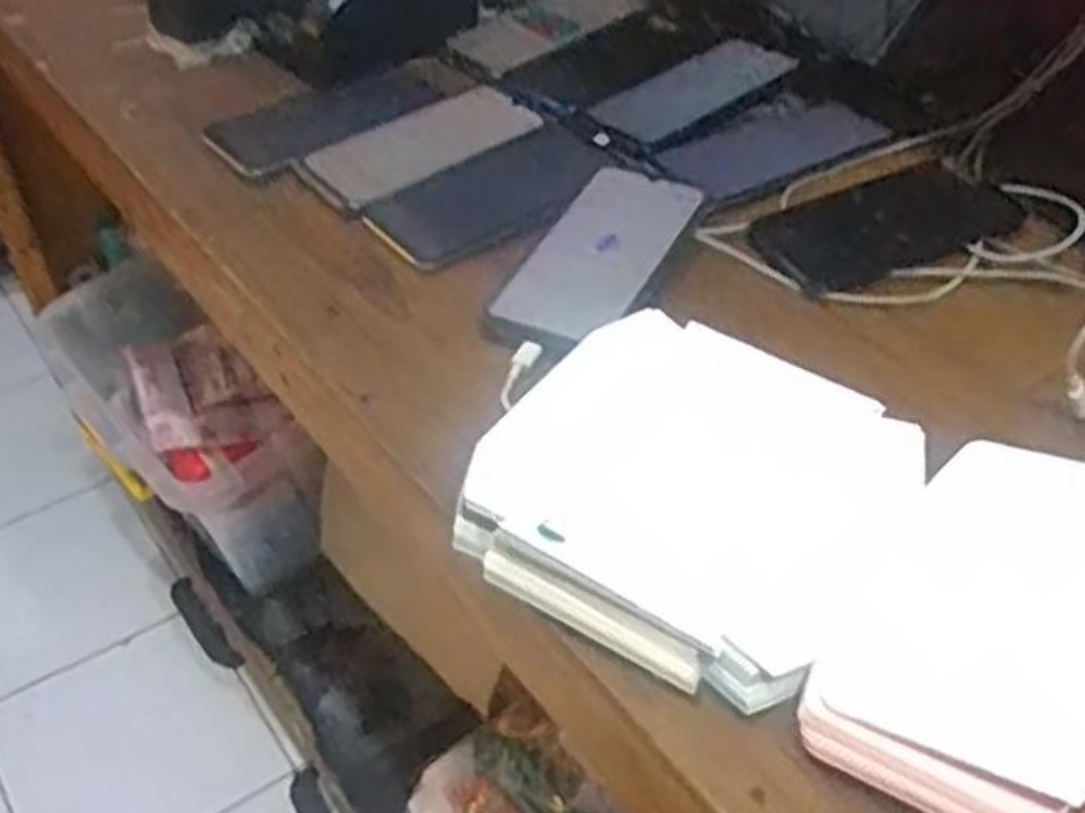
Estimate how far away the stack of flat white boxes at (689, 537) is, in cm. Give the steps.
Edges: (477, 443), (820, 640)
True span parallel to the image plane ≈ 18.6 cm
Span in pixels = √((820 − 477)² + (640 − 443)²) = 396 px
Focal length ≈ 1100 px
Distance = focal length × true span / span in pixels = 1100 × 18.6 / 396 = 51.7 cm
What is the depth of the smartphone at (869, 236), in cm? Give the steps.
Edges: (770, 266), (1001, 191)
True span parallel to the image plane ≈ 15.0 cm
Span in pixels = √((1001 − 770)² + (266 − 191)²) = 243 px
Distance = focal length × true span / span in pixels = 1100 × 15.0 / 243 = 67.9 cm
